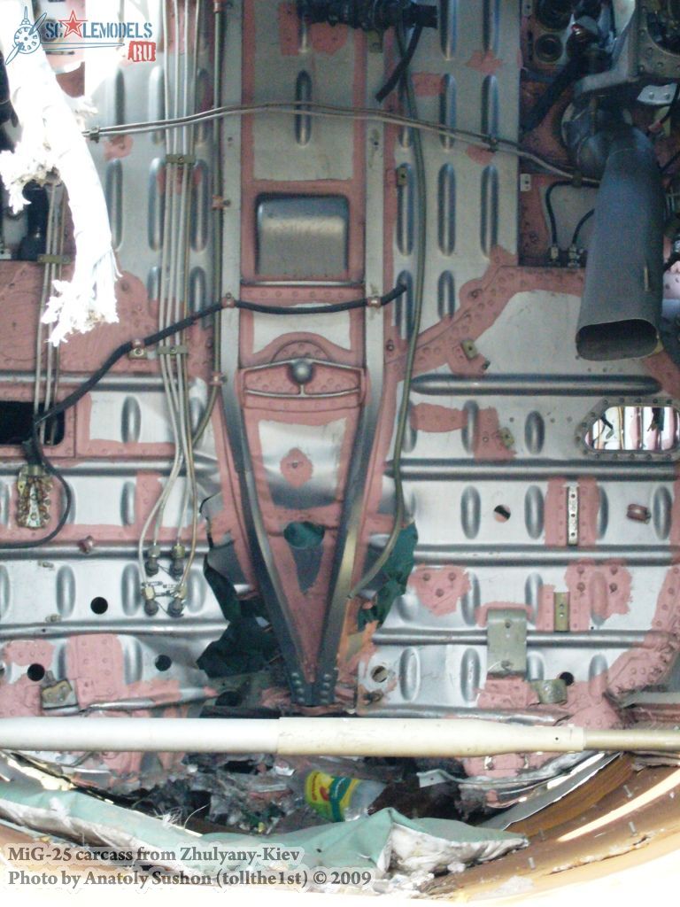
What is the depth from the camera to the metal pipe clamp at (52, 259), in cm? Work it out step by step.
Edge pixels: (37, 258), (71, 261)
True size across the view ~ 4.9 cm
Apparent size = sqrt((71 - 37)**2 + (261 - 258)**2) = 34 px
Focal length ~ 2470 px
Distance from the camera = focal length * true size / apparent size = 2470 * 4.9 / 34 = 356.0 cm
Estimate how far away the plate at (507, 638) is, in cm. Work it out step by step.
Edge pixels: (507, 608), (507, 676)
True size across the view ~ 9.9 cm
Apparent size = 676 - 608 = 68 px
Distance from the camera = focal length * true size / apparent size = 2470 * 9.9 / 68 = 359.6 cm
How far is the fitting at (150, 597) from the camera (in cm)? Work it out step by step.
Edge pixels: (148, 582), (152, 616)
True size across the view ~ 5.0 cm
Apparent size = sqrt((152 - 148)**2 + (616 - 582)**2) = 34 px
Distance from the camera = focal length * true size / apparent size = 2470 * 5.0 / 34 = 363.2 cm
